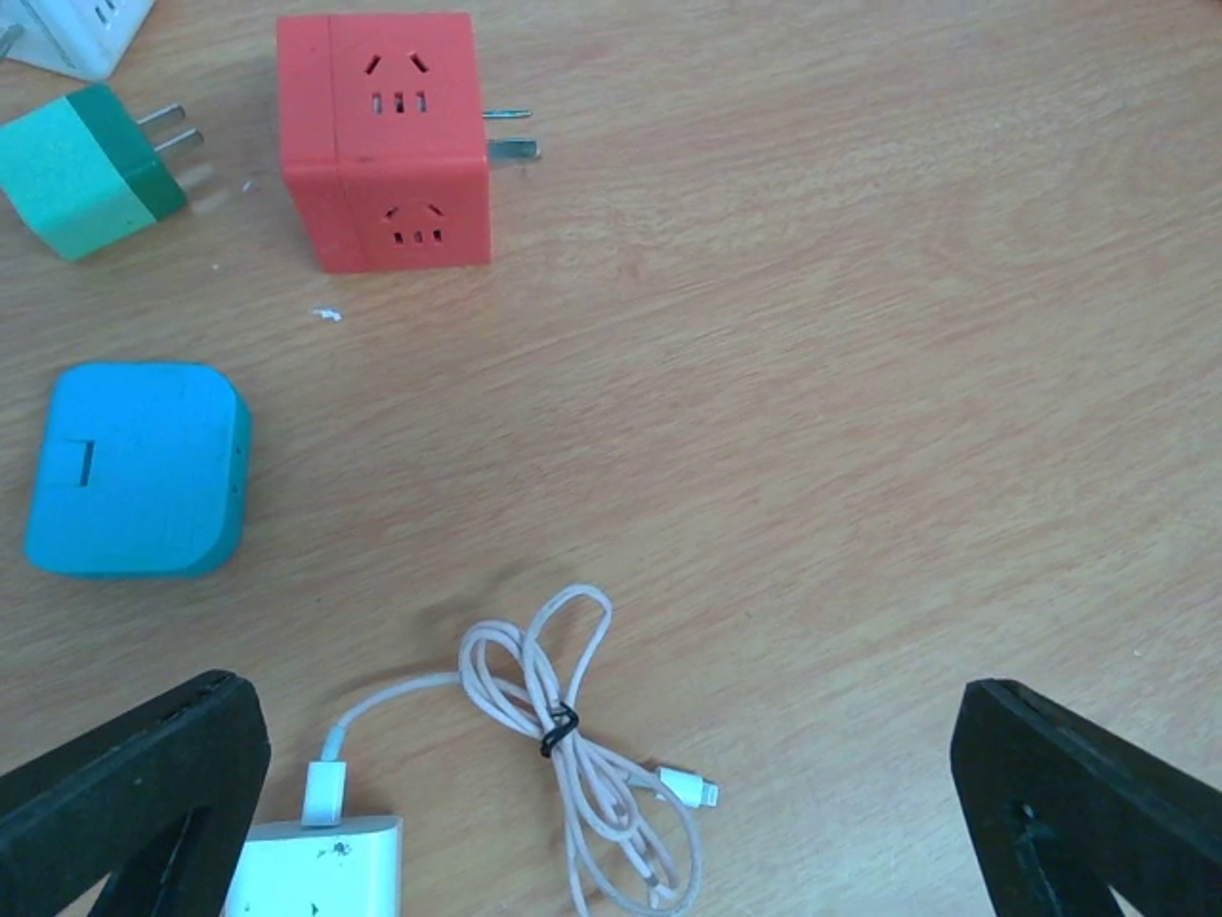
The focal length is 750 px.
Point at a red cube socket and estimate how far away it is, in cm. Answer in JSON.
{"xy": [388, 153], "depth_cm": 21.4}
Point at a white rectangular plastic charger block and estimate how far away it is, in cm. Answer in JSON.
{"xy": [79, 39], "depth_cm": 25.5}
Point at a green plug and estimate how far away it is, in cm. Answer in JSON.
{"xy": [86, 180], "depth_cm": 23.5}
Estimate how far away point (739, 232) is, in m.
0.291
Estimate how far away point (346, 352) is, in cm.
25.7
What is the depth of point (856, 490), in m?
0.266
